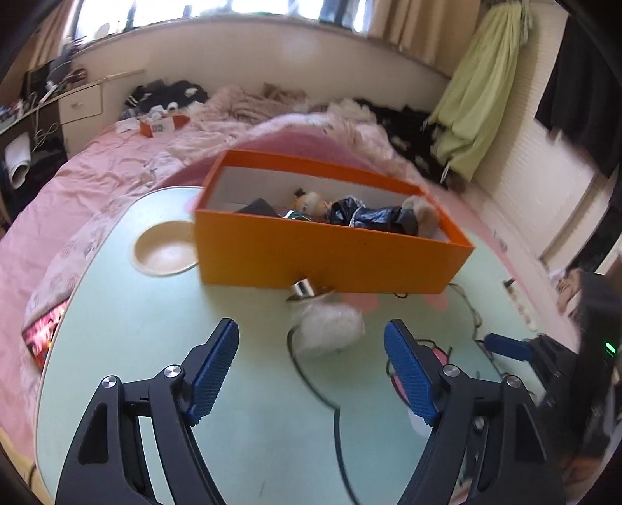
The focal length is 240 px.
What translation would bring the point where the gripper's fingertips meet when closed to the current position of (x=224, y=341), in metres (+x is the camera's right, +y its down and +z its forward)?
(-0.035, -0.001, -0.039)

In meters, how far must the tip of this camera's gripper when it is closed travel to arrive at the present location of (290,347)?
0.04

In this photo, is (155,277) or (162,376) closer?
(162,376)

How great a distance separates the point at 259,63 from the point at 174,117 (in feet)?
1.75

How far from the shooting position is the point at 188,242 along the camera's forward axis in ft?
0.67

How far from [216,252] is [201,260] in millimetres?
16

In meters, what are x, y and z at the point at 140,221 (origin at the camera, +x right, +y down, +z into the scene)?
(-0.184, -0.044, 0.212)

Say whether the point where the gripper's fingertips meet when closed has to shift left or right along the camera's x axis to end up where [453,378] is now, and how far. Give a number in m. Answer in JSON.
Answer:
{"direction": "right", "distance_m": 0.051}

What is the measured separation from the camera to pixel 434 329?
0.635 ft

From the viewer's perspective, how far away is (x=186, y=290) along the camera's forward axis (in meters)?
0.17

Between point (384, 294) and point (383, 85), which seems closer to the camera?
point (384, 294)

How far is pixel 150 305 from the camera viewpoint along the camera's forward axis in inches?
5.94

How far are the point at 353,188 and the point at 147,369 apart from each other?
266 millimetres

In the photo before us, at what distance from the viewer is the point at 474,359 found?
6.90 inches

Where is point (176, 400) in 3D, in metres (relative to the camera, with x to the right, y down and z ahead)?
(-0.042, 0.044, 0.058)

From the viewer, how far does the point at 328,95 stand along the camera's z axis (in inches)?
41.22

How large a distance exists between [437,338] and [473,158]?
0.97 m

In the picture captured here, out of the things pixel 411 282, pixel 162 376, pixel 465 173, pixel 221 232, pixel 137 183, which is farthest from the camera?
pixel 465 173

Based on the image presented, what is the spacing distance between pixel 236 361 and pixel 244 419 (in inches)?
1.57

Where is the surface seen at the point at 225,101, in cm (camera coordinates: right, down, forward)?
(-36.2, -70.3, 83.5)

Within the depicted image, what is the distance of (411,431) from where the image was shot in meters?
0.12

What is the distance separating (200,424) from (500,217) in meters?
1.11

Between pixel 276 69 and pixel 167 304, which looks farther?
pixel 276 69

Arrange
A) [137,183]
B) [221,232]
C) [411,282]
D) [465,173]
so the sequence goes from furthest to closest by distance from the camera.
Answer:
[465,173]
[137,183]
[411,282]
[221,232]

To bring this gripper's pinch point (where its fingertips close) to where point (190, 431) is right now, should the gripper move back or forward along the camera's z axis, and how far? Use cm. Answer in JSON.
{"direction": "back", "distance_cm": 8.0}

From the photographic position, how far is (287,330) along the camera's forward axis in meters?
0.17

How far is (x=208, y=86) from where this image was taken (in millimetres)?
944
